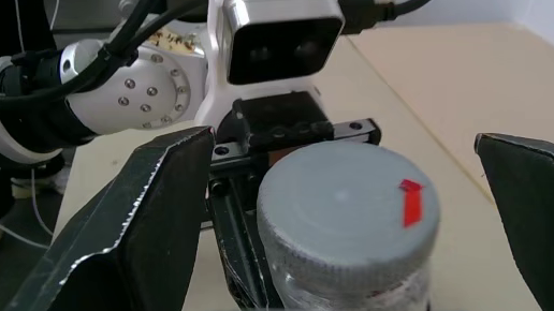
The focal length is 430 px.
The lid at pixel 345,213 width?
~4.2 centimeters

